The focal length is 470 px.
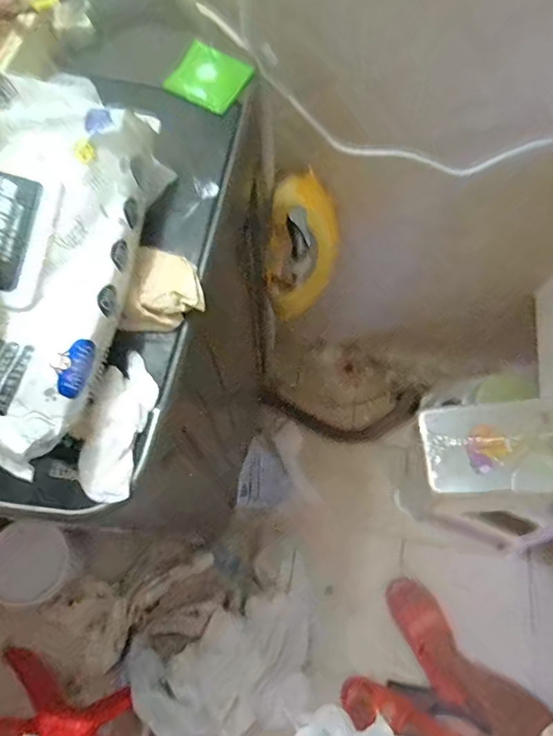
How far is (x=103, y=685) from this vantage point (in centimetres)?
100.1

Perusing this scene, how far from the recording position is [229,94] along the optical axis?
44.3 cm

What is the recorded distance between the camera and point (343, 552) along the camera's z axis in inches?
44.36

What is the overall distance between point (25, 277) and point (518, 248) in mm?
819

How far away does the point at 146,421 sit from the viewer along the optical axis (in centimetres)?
36.5

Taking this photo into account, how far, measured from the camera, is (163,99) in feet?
1.456

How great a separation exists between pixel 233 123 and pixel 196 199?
0.094 m

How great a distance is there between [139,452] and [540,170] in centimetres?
69.6

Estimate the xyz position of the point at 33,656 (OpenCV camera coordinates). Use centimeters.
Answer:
(-50.7, 60.4, 97.9)

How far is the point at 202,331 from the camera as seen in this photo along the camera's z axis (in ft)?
3.785

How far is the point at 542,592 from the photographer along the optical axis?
3.596 feet

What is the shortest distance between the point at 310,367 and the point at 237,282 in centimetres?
29.2

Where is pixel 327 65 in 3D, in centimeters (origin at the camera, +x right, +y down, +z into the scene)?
(6.5, -38.1, 59.1)

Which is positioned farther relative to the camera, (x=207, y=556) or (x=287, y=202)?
(x=207, y=556)

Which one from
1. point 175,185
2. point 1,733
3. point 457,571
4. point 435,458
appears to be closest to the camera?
point 435,458

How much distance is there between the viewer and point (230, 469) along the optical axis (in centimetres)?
115.0

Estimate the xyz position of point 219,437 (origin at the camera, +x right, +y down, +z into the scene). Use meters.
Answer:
(-0.141, 0.171, 1.158)

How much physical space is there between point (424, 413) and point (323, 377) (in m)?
0.907

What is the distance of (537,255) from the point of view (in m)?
0.839

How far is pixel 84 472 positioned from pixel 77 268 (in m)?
0.150

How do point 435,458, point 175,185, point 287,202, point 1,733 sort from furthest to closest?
point 1,733
point 287,202
point 175,185
point 435,458

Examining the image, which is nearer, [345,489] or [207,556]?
[207,556]
